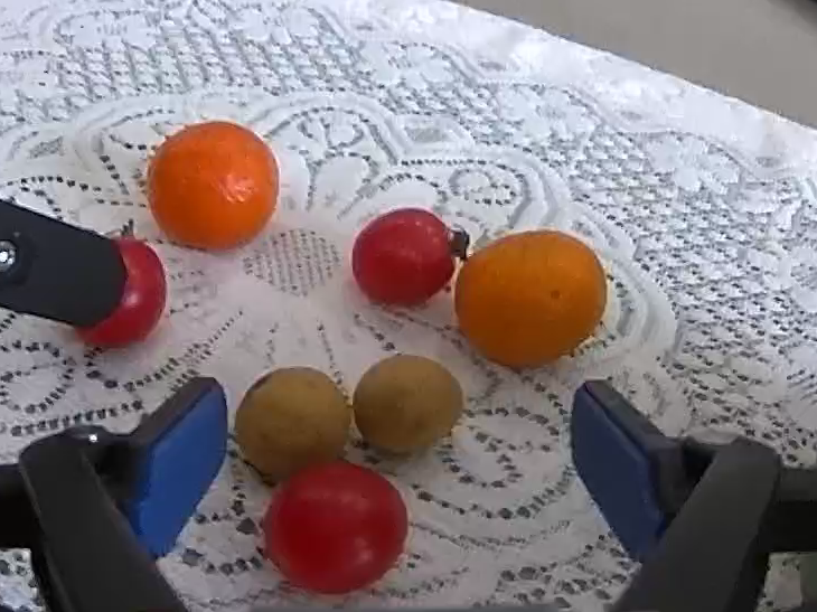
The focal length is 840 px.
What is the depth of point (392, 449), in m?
0.21
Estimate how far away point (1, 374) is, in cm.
21.3
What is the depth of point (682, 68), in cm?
51.1
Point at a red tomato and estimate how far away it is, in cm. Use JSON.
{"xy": [337, 520], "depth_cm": 17.0}
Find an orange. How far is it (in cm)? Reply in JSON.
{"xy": [213, 177], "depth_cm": 25.9}
